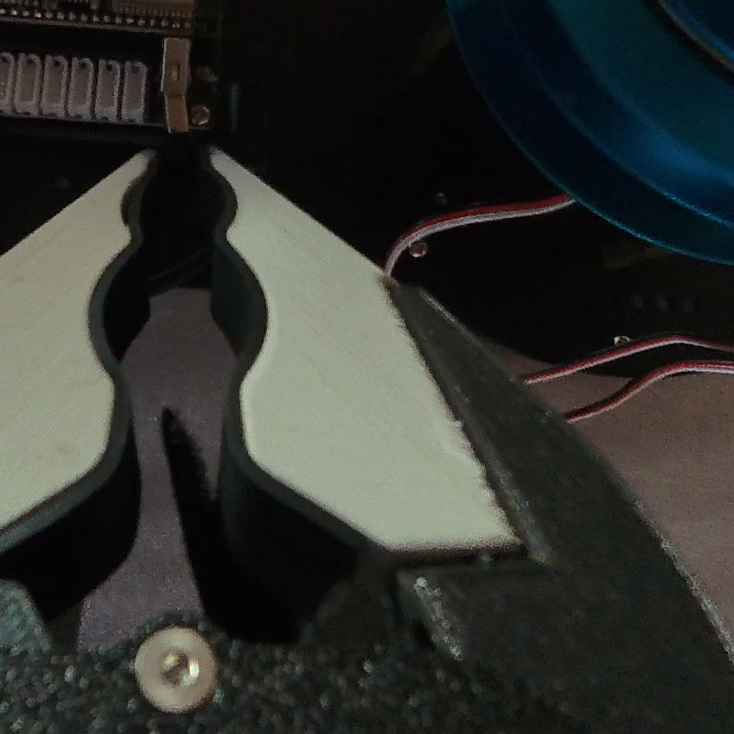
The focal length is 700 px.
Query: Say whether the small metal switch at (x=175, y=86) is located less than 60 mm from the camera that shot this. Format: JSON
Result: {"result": false}
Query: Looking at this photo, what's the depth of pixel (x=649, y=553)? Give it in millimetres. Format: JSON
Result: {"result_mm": 77}
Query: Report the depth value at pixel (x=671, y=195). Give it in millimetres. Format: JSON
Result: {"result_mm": 134}
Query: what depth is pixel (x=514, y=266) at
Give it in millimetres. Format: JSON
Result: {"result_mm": 190}
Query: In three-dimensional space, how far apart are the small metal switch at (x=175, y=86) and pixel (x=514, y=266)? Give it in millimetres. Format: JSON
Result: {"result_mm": 98}
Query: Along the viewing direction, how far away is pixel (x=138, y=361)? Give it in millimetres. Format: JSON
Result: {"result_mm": 167}
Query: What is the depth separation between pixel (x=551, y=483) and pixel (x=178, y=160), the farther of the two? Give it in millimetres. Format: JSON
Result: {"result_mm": 79}
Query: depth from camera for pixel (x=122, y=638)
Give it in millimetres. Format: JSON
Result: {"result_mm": 165}
